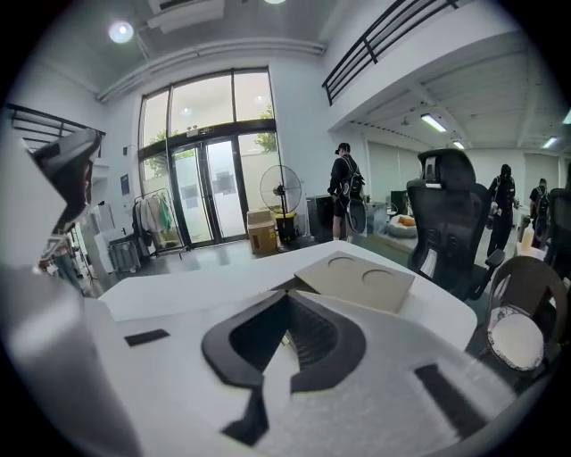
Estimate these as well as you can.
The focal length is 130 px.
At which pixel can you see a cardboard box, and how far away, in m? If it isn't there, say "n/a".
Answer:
(260, 234), 2.34 m
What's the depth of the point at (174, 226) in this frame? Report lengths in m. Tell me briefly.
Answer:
Roughly 2.52 m from the viewpoint.
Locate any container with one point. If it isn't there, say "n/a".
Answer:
(358, 280)
